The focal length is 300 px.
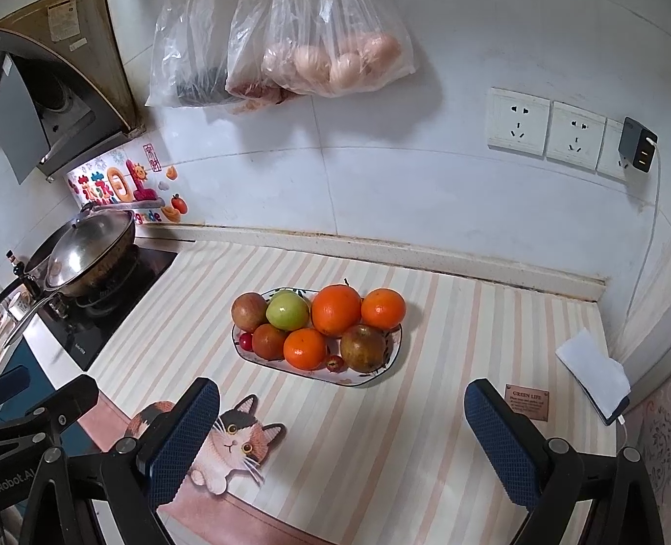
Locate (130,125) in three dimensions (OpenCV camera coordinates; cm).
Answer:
(-44.5, -32.9, 48.9)

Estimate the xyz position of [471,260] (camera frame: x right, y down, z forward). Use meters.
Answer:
(0.241, -0.025, 0.501)

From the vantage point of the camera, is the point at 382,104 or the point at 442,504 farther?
the point at 382,104

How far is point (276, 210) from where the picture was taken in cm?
61.2

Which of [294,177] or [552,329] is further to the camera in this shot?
[294,177]

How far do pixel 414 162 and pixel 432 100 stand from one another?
0.11 metres

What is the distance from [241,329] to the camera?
456 mm

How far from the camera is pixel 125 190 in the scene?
761 mm

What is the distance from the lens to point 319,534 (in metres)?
0.26

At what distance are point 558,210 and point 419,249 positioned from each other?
26.2 centimetres

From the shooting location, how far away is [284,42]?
285 millimetres

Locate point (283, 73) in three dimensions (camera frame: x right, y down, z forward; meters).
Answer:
(-0.065, -0.249, 0.315)

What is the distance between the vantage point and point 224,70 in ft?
1.05

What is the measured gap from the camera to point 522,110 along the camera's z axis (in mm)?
304

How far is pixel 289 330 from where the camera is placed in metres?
0.42

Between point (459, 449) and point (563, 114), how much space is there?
46.2 centimetres

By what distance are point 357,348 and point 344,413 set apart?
9.2 cm

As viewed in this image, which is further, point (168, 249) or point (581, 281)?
point (168, 249)

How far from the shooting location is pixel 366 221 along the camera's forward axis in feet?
1.80

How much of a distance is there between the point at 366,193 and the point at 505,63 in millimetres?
317

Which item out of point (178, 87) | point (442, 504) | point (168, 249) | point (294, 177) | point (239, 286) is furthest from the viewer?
point (168, 249)

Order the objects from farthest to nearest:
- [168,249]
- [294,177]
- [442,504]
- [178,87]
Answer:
[168,249] → [294,177] → [178,87] → [442,504]

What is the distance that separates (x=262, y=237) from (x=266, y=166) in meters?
0.18
